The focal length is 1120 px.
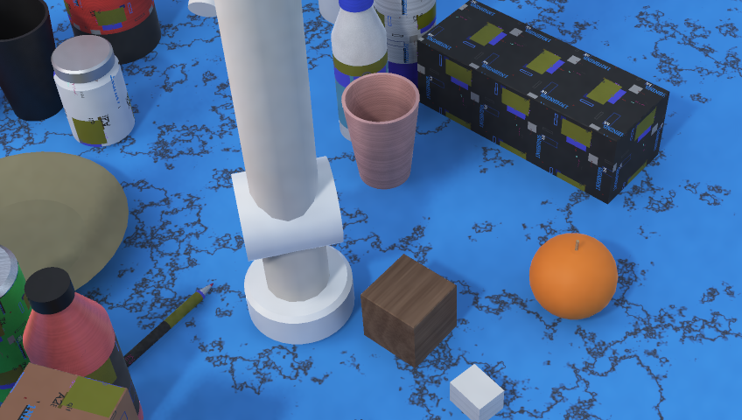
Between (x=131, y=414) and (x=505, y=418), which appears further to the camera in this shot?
(x=505, y=418)

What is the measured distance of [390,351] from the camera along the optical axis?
0.886m

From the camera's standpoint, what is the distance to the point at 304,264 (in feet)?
2.803

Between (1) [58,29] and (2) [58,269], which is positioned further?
(1) [58,29]

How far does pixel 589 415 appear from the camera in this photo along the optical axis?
839 mm

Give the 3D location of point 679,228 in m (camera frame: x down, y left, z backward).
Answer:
(0.016, -0.265, -0.962)

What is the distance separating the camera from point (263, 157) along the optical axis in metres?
0.750

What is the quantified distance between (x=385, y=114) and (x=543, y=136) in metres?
0.143

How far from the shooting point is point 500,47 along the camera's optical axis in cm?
102.0

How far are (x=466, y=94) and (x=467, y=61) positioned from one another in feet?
0.113

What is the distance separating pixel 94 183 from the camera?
101.2 cm

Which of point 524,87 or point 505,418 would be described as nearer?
point 505,418

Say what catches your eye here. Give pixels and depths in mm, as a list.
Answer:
- jar (93, 90): 1013 mm
- pen (165, 325): 908 mm

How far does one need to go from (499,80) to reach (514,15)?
0.693 feet

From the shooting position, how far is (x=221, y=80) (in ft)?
3.705

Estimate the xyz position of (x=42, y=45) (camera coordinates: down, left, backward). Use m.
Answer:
(-0.153, 0.306, -1.042)

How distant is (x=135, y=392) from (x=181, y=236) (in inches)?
7.33

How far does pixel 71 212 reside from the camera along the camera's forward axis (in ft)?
3.304
